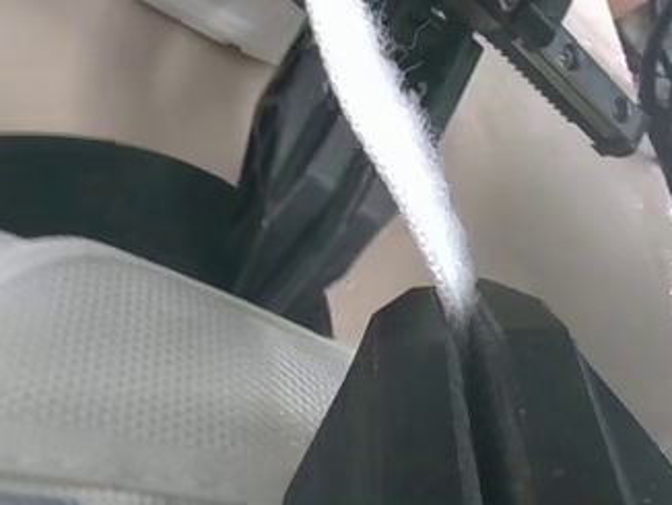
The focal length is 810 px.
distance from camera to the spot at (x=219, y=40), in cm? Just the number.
24.7
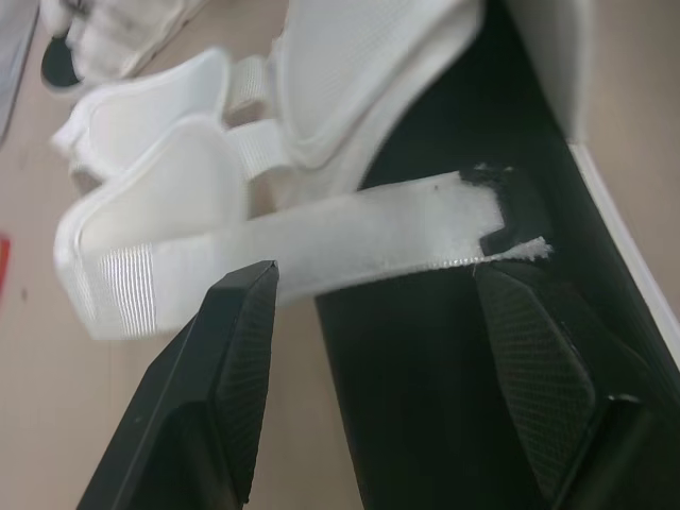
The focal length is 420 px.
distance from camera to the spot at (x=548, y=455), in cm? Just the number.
6.8
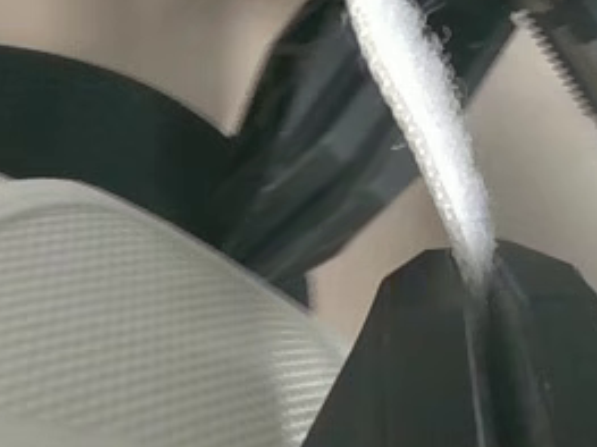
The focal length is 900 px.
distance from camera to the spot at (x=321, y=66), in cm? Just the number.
15.0
